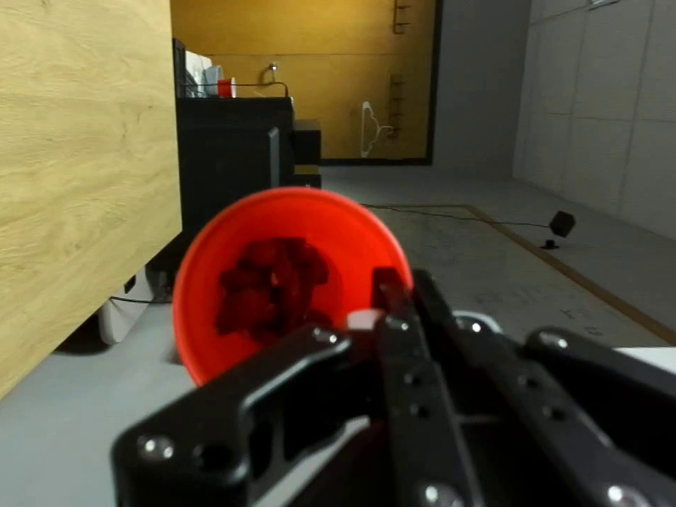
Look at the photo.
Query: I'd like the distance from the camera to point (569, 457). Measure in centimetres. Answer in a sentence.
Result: From where the picture was taken, point (569, 457) is about 8.0cm away.
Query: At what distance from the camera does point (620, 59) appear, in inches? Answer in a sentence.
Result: In this image, the depth of point (620, 59) is roughly 102.6in.
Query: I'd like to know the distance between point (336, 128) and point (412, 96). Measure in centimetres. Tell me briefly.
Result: Straight-line distance, point (336, 128) to point (412, 96): 56.3cm.
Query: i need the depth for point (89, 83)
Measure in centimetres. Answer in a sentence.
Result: Point (89, 83) lies at roughly 62.5cm from the camera.
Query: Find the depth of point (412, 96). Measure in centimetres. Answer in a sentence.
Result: Point (412, 96) appears at a camera distance of 364.7cm.
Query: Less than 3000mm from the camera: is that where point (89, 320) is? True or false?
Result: True.
